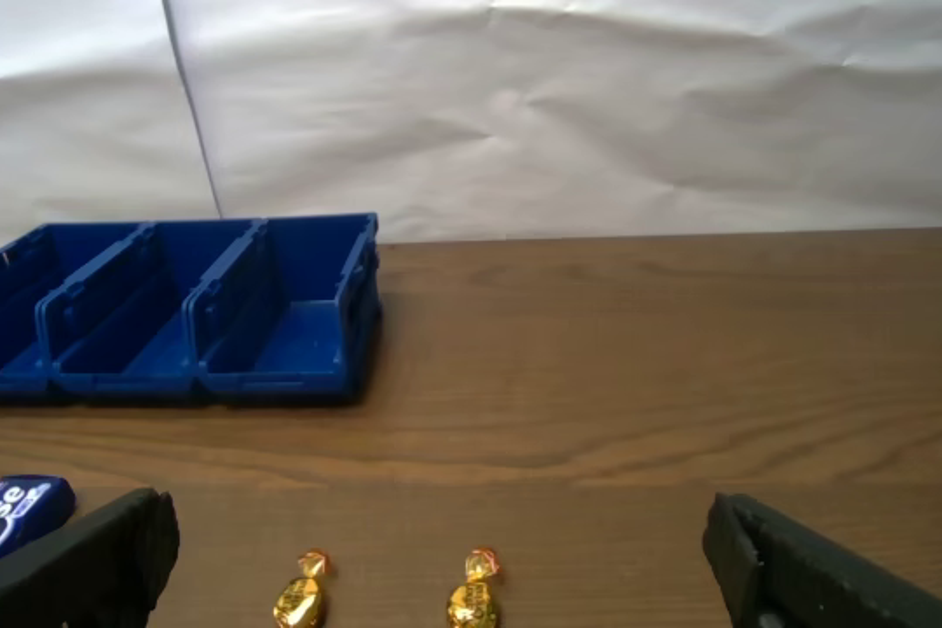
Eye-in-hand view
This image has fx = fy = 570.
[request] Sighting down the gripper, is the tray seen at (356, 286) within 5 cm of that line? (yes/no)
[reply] No
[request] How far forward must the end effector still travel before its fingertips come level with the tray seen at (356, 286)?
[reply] 11 in
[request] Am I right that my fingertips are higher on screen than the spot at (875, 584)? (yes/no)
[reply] Yes
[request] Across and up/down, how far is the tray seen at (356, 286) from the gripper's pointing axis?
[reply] 3 in left, 4 in down
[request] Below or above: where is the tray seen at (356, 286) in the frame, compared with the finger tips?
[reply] Above
